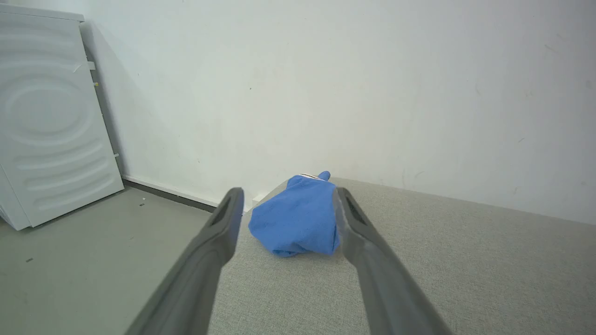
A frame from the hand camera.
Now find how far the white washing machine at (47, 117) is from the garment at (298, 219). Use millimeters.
roughly 1291 mm
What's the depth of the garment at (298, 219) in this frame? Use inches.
Depth: 13.1 in.
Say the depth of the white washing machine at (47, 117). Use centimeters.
It's about 93.6 cm away.
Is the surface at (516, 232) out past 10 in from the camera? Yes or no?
yes
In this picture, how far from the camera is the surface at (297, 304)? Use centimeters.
Depth: 26.8 cm.
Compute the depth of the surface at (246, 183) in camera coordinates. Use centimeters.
Its depth is about 95.2 cm.
